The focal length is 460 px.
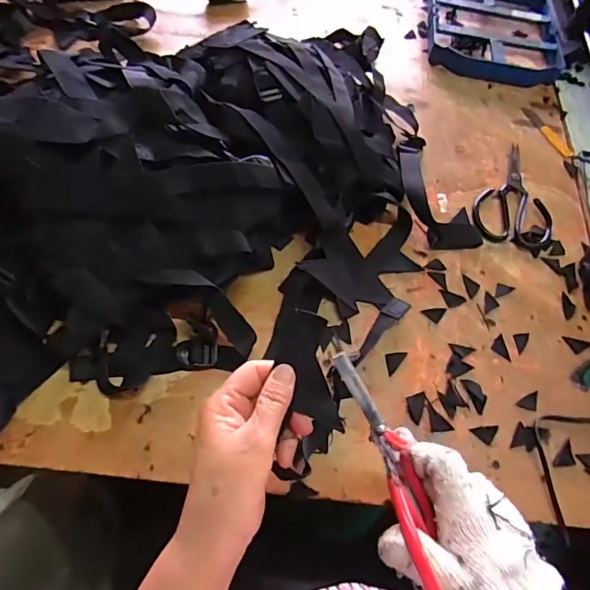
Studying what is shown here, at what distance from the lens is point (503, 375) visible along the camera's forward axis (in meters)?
0.499

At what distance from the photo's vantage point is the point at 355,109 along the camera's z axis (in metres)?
0.569

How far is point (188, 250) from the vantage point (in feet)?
1.610

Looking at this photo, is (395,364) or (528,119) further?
(528,119)

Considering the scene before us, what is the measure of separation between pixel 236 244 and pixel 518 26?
2.339 ft

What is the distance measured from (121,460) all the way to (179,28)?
2.194 feet

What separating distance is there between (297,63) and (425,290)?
0.322 m

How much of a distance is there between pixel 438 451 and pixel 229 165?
0.349 m

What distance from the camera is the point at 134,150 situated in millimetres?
464

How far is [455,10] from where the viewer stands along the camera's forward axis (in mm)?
778

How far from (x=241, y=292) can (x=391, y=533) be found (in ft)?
1.019

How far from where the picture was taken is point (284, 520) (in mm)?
426

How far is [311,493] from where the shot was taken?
0.438 metres

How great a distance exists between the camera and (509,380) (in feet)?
1.630

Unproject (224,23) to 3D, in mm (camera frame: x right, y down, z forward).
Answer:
(-118, -459, 761)

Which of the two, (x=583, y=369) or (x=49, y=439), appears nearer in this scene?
(x=49, y=439)

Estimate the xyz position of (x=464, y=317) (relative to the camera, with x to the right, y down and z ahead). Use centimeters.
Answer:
(20.1, 2.6, 52.6)

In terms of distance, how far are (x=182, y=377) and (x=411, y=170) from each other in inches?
14.81

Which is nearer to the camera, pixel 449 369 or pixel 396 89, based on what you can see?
pixel 449 369

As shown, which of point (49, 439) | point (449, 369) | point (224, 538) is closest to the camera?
point (224, 538)

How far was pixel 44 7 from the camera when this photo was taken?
0.697 m

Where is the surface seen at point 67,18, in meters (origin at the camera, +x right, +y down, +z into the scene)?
(-0.348, -0.427, 0.709)

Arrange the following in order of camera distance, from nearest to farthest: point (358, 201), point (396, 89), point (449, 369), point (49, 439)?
point (49, 439) → point (449, 369) → point (358, 201) → point (396, 89)
